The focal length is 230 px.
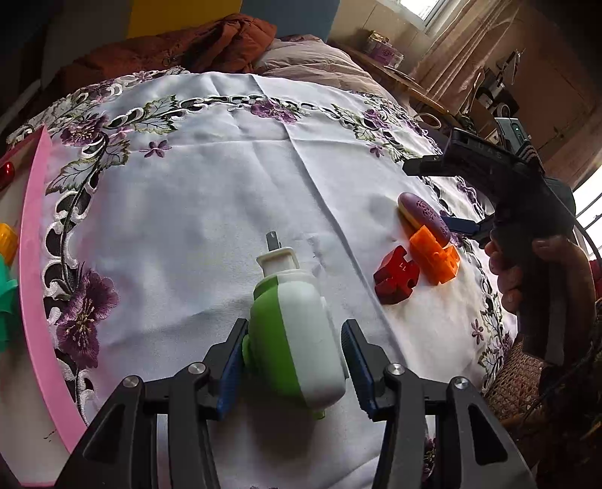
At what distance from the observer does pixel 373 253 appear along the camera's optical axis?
0.18 meters

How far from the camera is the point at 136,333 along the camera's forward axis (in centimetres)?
9.8

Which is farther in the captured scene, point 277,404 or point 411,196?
point 411,196

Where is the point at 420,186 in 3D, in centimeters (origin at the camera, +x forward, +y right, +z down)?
(27.9, 17.5, -10.8)

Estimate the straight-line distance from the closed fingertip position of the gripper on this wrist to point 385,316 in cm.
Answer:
7.1

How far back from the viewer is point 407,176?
0.903ft

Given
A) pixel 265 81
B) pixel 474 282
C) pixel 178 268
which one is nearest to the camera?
pixel 178 268

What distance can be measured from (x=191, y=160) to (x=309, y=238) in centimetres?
11.4

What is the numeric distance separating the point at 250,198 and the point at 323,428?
16.1cm

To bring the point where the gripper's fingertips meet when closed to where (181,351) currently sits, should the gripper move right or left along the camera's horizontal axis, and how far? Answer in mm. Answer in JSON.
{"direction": "left", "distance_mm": 59}

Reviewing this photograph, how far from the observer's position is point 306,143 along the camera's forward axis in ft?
0.73

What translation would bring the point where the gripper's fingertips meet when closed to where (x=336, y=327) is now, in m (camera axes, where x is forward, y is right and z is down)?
(0.012, 0.026, 0.006)

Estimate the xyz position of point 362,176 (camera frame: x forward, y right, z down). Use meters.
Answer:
(0.232, 0.072, -0.094)

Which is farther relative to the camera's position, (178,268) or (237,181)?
(237,181)

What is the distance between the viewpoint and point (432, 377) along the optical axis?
0.15 meters

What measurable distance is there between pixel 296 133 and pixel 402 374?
0.796 ft

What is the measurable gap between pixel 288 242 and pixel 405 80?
111.4 cm

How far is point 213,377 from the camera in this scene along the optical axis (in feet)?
0.23

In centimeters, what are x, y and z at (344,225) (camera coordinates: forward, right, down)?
(18.6, 4.0, -3.1)

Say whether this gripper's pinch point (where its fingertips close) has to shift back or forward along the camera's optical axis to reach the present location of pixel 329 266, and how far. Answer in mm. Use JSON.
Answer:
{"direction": "forward", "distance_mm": 31}

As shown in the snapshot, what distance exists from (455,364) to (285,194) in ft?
0.71

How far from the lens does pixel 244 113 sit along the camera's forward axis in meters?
0.21

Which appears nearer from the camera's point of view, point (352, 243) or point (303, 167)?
point (352, 243)

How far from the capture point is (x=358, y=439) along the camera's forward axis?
110 millimetres

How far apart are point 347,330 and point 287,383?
0.04 metres

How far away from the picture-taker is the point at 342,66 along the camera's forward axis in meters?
0.42

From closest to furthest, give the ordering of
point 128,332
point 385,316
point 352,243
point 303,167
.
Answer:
1. point 128,332
2. point 385,316
3. point 352,243
4. point 303,167
